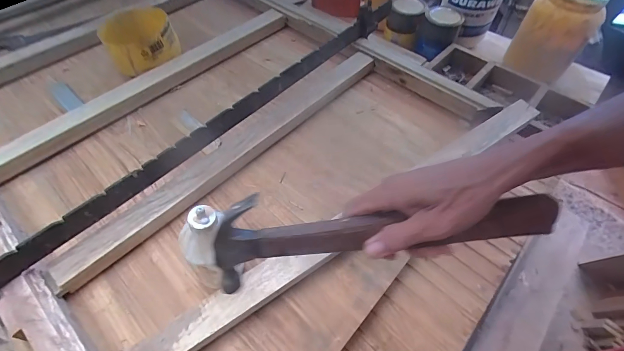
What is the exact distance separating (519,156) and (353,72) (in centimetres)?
50.5

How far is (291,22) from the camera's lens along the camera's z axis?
0.877 m

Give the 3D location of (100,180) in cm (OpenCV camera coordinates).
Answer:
(-39.7, 1.0, 58.7)

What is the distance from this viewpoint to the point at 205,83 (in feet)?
2.454

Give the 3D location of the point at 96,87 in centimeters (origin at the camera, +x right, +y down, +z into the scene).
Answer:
(-51.7, -21.1, 75.0)

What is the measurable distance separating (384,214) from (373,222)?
13mm

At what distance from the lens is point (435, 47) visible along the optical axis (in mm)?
888

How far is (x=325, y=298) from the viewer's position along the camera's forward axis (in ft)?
1.518

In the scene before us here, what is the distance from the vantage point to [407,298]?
0.509 metres

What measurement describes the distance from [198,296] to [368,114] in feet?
1.564

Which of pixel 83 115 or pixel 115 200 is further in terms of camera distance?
pixel 83 115

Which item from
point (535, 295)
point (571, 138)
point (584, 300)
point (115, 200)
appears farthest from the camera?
point (584, 300)

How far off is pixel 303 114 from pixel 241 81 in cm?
22.5

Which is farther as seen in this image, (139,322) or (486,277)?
(486,277)

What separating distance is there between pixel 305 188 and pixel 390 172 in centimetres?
16.0

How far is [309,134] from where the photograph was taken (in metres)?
0.631

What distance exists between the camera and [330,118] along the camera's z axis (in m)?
0.657

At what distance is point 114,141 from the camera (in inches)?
25.59

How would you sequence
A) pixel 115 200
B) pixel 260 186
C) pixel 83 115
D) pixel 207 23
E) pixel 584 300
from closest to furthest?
pixel 115 200 → pixel 260 186 → pixel 83 115 → pixel 207 23 → pixel 584 300

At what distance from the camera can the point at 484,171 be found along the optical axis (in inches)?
10.41

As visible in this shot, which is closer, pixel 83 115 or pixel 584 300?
pixel 83 115

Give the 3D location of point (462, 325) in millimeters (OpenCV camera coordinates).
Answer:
(234, 234, 486)

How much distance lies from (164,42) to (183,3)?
0.334 metres
